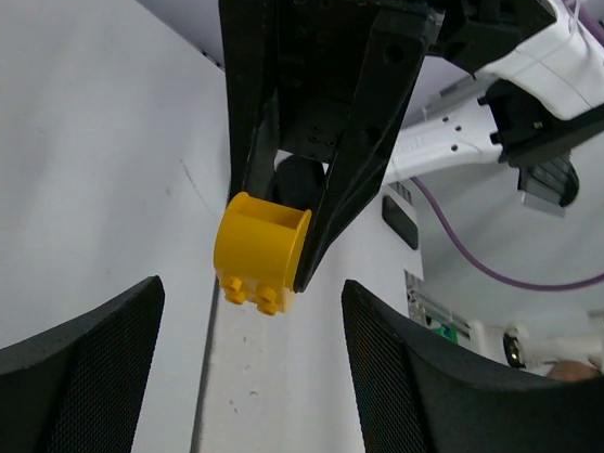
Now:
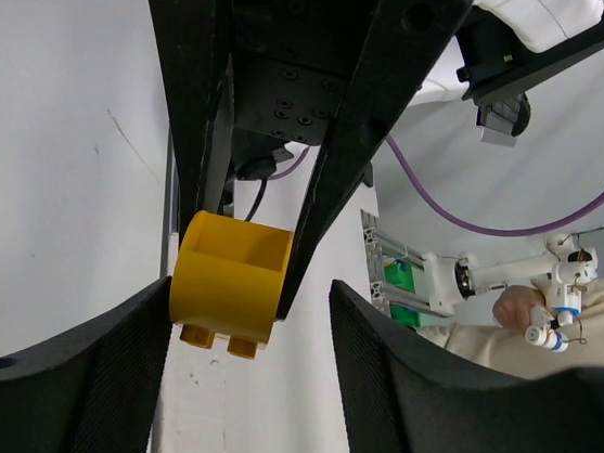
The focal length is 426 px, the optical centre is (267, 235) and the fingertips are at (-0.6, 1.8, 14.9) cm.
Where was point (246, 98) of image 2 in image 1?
[289, 125]
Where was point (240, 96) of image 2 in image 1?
[284, 124]
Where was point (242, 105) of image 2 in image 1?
[286, 132]
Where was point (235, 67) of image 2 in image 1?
[280, 99]
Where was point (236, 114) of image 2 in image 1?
[282, 139]
